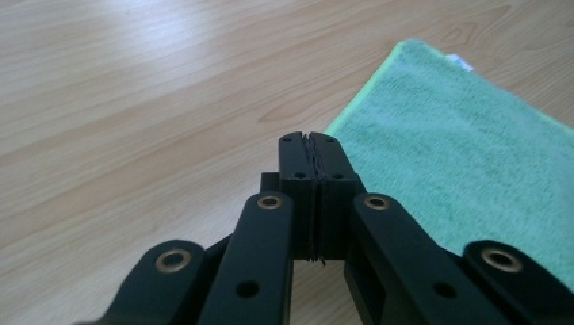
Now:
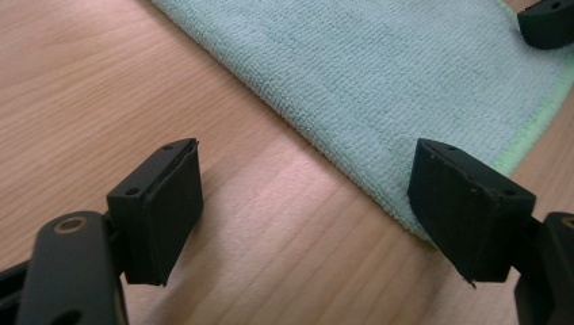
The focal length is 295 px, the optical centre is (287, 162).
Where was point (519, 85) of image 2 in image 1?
out of view
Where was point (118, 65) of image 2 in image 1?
hidden
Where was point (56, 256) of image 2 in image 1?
on the gripper
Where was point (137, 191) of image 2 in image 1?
on the gripper
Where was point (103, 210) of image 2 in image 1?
on the gripper
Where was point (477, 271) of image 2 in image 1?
on the gripper
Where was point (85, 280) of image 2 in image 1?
on the gripper
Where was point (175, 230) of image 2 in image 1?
on the gripper
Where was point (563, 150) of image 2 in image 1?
out of view
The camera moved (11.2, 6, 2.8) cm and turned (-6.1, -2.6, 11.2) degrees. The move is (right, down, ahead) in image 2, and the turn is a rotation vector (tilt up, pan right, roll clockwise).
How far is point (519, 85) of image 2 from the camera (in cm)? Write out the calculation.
Same point in image 1: out of view, so can't triangulate
Depth by eye ≈ 11.7 cm
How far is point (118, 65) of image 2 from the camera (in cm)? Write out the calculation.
Same point in image 1: hidden, so can't triangulate
Depth by eye ≈ 12.7 cm
